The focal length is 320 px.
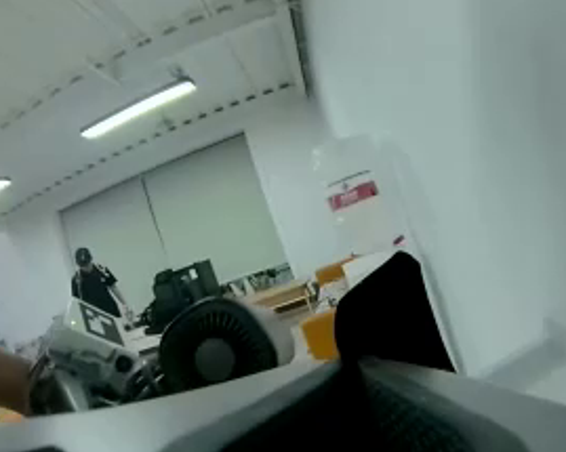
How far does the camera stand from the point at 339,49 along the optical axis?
138.5 cm

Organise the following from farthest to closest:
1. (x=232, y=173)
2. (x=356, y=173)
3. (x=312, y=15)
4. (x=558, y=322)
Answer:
(x=232, y=173) → (x=312, y=15) → (x=356, y=173) → (x=558, y=322)

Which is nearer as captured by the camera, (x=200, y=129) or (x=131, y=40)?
(x=131, y=40)

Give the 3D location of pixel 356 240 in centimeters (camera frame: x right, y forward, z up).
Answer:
(27.7, 118.6, -5.9)

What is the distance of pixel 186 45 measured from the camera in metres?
2.315

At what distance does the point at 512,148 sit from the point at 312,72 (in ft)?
10.268

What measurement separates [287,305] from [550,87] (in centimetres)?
386.5

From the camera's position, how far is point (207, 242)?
174.46 inches

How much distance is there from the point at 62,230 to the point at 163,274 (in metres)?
1.922

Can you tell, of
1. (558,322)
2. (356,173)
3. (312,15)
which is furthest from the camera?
(312,15)

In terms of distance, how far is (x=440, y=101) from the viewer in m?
0.560

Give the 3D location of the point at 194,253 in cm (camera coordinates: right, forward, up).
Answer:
(-122.2, 447.6, -38.0)

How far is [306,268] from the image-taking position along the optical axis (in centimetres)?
401.4

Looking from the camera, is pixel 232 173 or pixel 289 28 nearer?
pixel 289 28

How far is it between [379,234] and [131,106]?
251.1cm

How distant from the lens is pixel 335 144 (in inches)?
44.98

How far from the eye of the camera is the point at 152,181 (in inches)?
177.49

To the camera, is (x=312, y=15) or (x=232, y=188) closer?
(x=312, y=15)

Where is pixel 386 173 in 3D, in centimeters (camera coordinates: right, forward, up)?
(38.6, 114.6, 19.9)

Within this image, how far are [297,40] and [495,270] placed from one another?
289.2cm

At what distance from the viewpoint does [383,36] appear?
2.442 feet

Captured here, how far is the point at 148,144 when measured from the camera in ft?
14.277

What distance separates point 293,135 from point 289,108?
1.232ft
